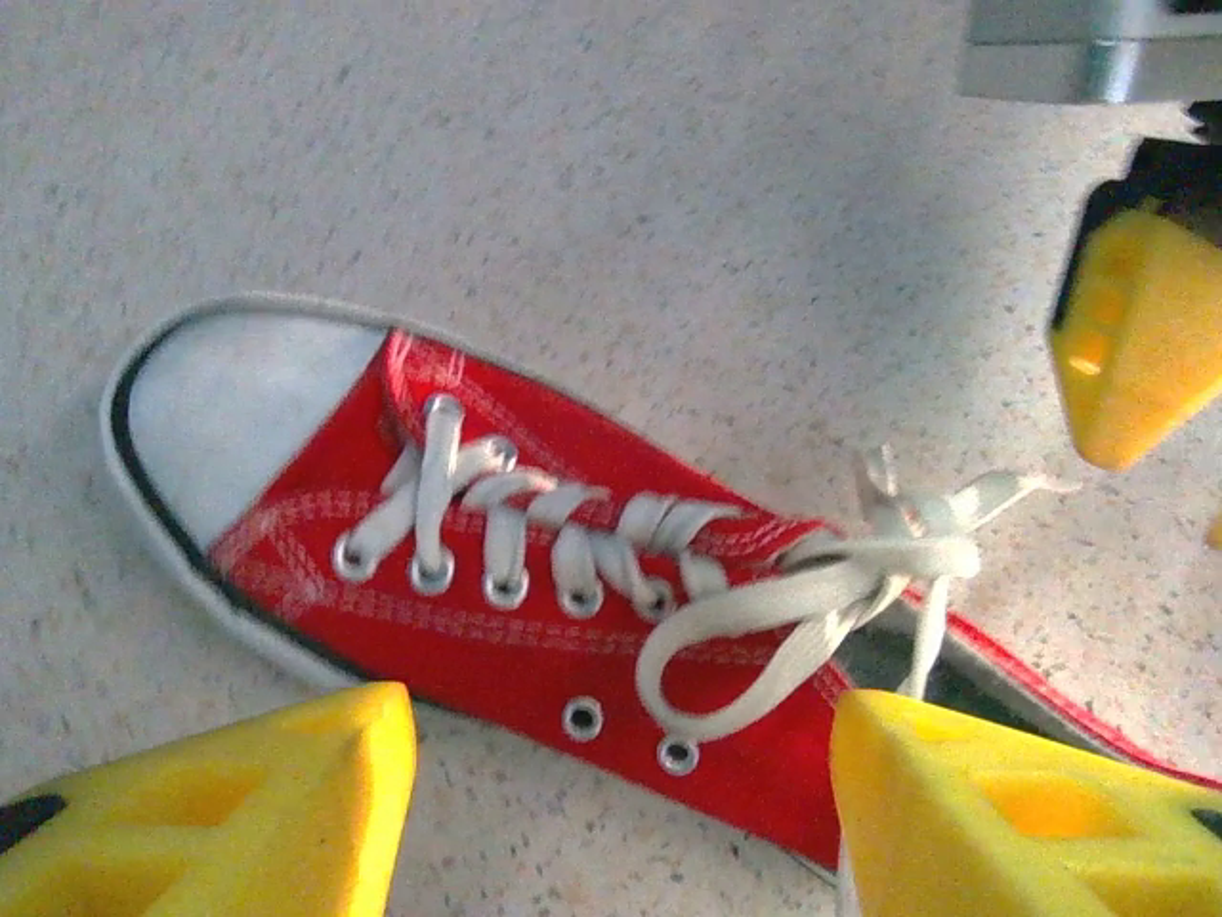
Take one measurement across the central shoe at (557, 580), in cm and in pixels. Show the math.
Actual size ≈ 20.4 cm
Edges: (112, 469), (1087, 713)
Size in the image = √((1087 - 112)² + (713 - 469)²) = 1005 px
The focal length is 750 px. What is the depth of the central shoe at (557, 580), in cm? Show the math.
Distance = focal length · actual size / size in the image = 750 · 20.4 / 1005 = 15.2 cm
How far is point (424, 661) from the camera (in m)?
0.151
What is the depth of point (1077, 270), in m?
0.189
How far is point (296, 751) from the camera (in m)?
0.073
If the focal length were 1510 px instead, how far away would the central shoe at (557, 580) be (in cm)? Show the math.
Distance = focal length · actual size / size in the image = 1510 · 20.4 / 1005 = 30.7 cm
